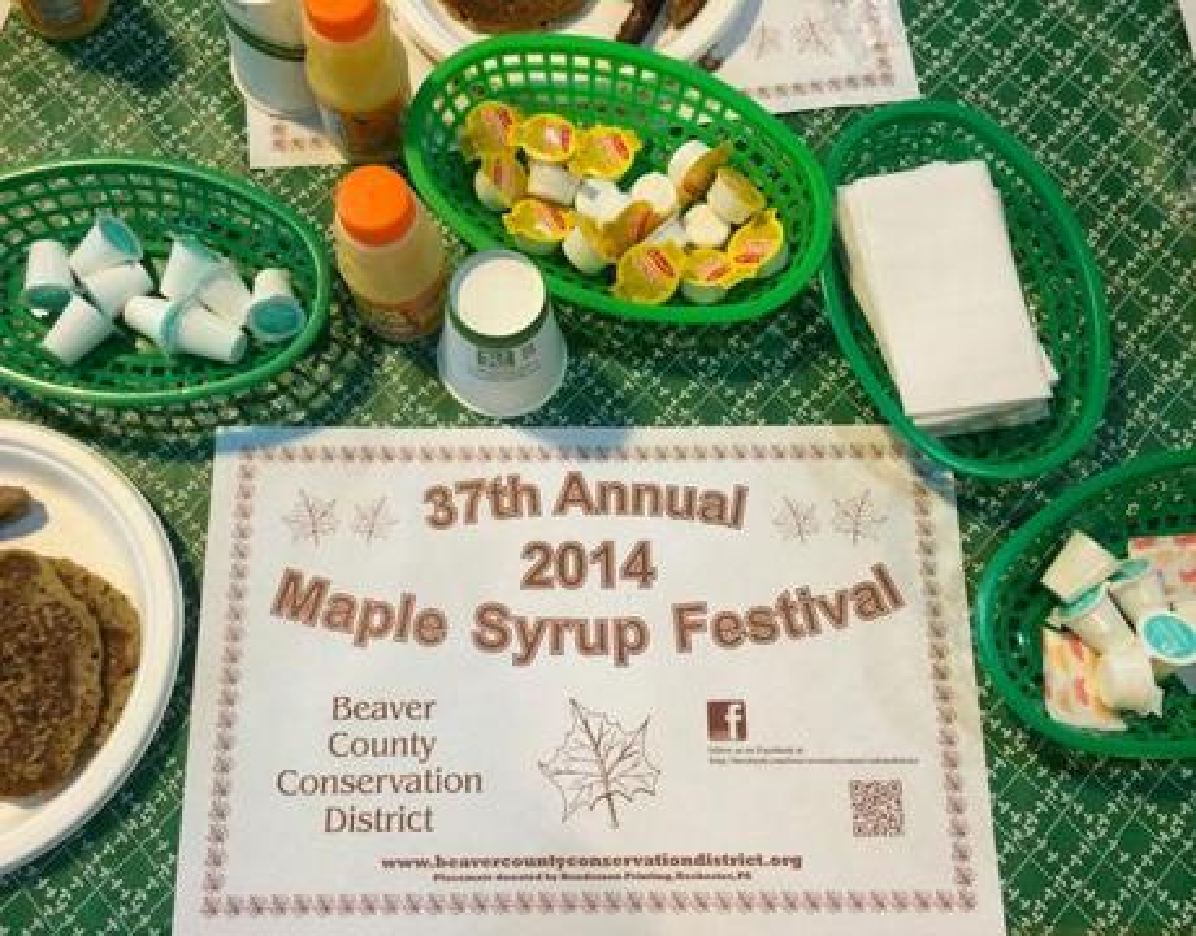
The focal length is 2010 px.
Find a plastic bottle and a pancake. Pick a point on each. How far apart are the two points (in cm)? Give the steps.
Plastic bottle: at (388, 253), depth: about 109.5 cm
Pancake: at (113, 640), depth: about 112.1 cm
Gap across the image: about 26.4 cm
Depth gap = 112.1 - 109.5 = 2.6 cm
Straight-line distance = sqrt(gap across the image^2 + depth gap^2) = sqrt(26.4^2 + 2.6^2) = 26.5 cm
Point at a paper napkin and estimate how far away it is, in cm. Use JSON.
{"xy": [945, 295], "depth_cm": 116.4}
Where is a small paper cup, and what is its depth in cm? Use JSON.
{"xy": [500, 336], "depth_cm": 111.2}
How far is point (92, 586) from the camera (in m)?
1.133
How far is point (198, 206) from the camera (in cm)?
119.8
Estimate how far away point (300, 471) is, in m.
1.167
